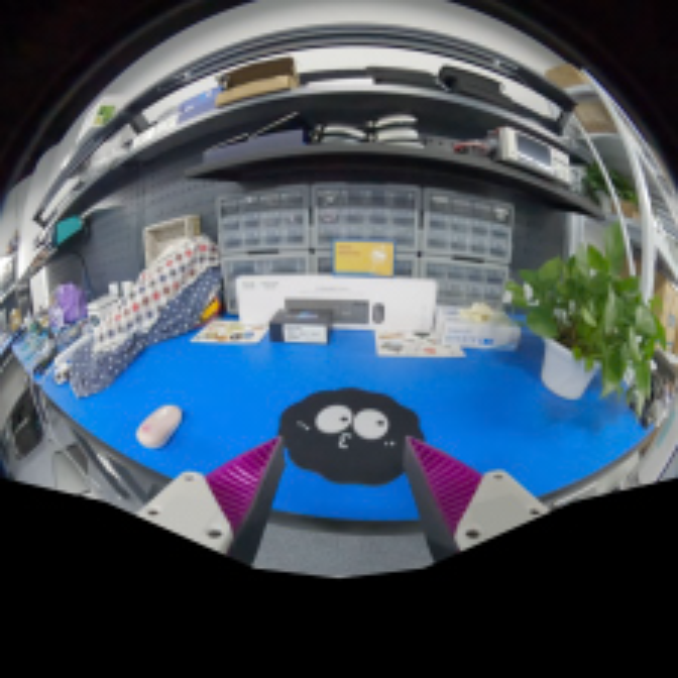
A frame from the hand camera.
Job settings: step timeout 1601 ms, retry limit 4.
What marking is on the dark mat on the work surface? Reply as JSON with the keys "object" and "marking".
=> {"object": "dark mat", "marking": "cartoon face with big white eyes"}
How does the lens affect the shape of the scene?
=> Strong fisheye curving
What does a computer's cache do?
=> It keeps frequently used data close at hand so it can be reached faster.
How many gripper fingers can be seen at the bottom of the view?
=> Two gripper fingers can be seen.
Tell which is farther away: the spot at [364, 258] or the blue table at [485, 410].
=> The spot at [364, 258].
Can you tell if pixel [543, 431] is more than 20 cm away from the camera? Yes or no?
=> Yes.
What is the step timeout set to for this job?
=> 1601 ms
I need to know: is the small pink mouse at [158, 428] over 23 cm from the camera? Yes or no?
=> Yes.
